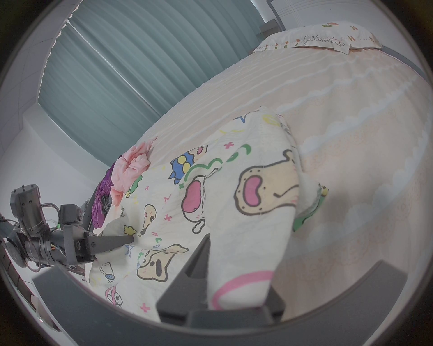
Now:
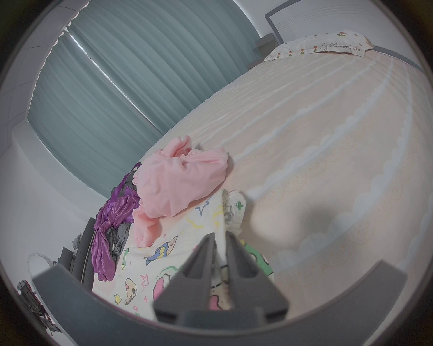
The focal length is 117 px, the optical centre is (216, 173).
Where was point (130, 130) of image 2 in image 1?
[132, 111]
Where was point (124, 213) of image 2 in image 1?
[110, 187]
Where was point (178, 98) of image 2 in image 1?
[175, 84]
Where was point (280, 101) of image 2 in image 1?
[191, 124]
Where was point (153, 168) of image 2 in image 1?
[116, 168]
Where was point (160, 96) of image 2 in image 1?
[158, 81]
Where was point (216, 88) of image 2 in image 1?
[213, 75]
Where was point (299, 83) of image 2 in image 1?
[221, 100]
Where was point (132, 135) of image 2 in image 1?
[133, 116]
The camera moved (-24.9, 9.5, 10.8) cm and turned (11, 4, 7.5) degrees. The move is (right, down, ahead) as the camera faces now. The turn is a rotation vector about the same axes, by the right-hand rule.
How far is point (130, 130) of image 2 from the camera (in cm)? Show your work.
Same point in image 1: (132, 111)
Lens distortion: too large to triangulate
Depth ≈ 114.8 cm
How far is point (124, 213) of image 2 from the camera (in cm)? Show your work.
Same point in image 1: (110, 187)
Lens distortion: too large to triangulate
Depth ≈ 28.0 cm
